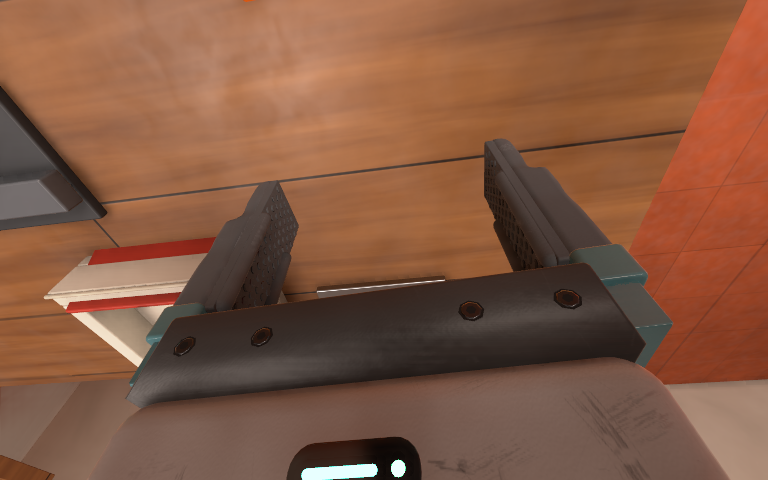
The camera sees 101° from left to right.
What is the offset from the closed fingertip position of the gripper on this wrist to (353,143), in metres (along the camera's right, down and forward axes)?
(-0.023, -0.049, 0.091)

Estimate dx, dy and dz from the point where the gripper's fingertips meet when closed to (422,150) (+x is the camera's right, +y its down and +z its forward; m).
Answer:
(0.030, -0.044, 0.094)

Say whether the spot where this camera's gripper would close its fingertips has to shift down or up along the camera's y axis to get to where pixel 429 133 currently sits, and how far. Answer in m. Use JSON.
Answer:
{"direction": "up", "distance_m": 0.055}

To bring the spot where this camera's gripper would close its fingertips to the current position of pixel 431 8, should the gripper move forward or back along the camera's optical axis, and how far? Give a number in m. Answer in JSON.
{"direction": "forward", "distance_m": 0.037}

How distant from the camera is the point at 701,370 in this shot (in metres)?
2.02

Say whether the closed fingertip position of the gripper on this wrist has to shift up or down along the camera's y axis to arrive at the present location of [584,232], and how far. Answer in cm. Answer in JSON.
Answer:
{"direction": "down", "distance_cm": 2.3}

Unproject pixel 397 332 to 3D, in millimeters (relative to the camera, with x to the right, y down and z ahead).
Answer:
(3, 18, 61)

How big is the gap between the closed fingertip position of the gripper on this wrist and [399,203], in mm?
127

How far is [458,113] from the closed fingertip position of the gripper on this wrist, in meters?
0.11

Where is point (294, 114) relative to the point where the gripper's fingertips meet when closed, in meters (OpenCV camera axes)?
(-0.065, -0.066, 0.078)

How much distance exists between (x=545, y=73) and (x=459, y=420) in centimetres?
23.5

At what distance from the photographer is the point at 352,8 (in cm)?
18.9

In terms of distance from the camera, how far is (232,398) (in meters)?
0.06

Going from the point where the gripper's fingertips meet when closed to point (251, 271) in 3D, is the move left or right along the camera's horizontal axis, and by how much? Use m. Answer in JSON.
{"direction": "left", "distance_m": 0.047}

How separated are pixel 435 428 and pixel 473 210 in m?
0.25

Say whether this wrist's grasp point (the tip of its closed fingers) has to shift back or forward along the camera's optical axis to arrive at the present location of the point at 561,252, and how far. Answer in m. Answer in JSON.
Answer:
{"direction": "back", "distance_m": 0.070}

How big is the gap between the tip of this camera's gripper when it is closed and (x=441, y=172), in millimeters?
120

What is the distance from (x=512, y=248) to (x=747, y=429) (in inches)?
118.03

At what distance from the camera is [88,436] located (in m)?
1.74

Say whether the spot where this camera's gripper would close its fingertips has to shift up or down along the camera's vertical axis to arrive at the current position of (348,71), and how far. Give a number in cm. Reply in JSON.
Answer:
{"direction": "up", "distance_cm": 8.7}
